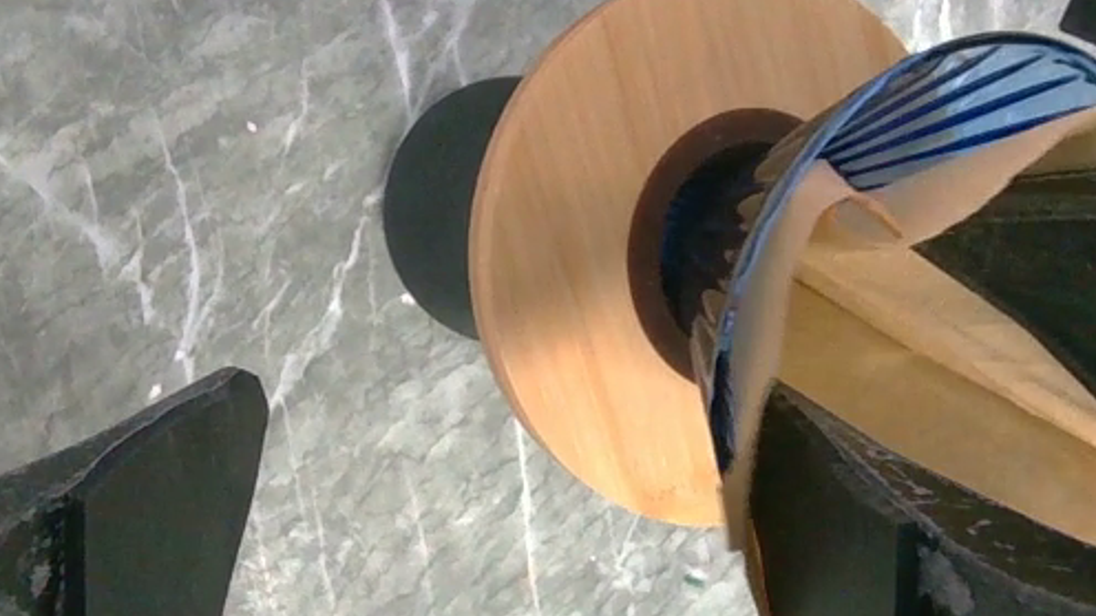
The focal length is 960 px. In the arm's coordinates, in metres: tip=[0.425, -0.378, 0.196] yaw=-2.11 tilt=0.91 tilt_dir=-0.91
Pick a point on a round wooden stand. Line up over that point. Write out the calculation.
Round wooden stand: at (575, 261)
Where the gripper would land: (292, 300)
Offset right in the picture ~ 0.028 m
Offset up in the picture ~ 0.018 m
Picture right, in the arm's axes = (cos(yaw), sin(yaw)) = (cos(-2.11), sin(-2.11)) = (-0.513, -0.858)
Picture up, in the arm's axes = (-sin(yaw), cos(yaw)) = (0.858, -0.513)
Move = offset right * picture right + offset up * picture up = 0.028 * (-0.513, -0.858) + 0.018 * (0.858, -0.513) = (0.001, -0.033) m
Goal = tip + move = (0.425, -0.378) + (0.001, -0.033) = (0.426, -0.411) m
Length of the move = sqrt(0.001**2 + (-0.033)**2) = 0.033 m
Lined up before the move (within 0.02 m)? 0.033 >= 0.02, so no
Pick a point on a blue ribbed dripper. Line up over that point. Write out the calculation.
Blue ribbed dripper: at (929, 107)
Where the gripper would land: (292, 300)
Offset right in the picture ~ 0.059 m
Offset up in the picture ~ 0.044 m
Picture right, in the arm's axes = (cos(yaw), sin(yaw)) = (cos(-2.11), sin(-2.11)) = (-0.513, -0.858)
Picture up, in the arm's axes = (-sin(yaw), cos(yaw)) = (0.858, -0.513)
Move = offset right * picture right + offset up * picture up = 0.059 * (-0.513, -0.858) + 0.044 * (0.858, -0.513) = (0.007, -0.073) m
Goal = tip + move = (0.425, -0.378) + (0.007, -0.073) = (0.432, -0.451) m
Length of the move = sqrt(0.007**2 + (-0.073)**2) = 0.073 m
Lined up before the move (within 0.02 m)? 0.073 >= 0.02, so no
